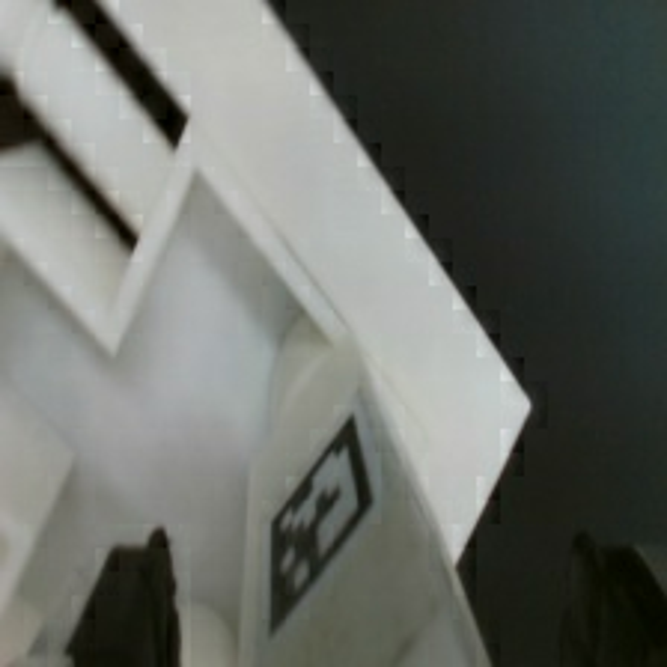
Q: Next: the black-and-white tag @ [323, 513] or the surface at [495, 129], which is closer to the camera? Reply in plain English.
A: I'd say the black-and-white tag @ [323, 513].
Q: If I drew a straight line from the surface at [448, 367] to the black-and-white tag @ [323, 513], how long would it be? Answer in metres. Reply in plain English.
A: 0.050 metres
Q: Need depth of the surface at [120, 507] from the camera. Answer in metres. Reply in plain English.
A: It's 0.140 metres away.
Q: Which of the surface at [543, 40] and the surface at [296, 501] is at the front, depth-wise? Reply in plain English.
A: the surface at [296, 501]
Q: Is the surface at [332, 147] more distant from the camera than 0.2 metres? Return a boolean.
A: False
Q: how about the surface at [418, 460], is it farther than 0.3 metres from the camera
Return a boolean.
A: False
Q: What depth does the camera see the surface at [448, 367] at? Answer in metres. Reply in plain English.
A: 0.119 metres, roughly.
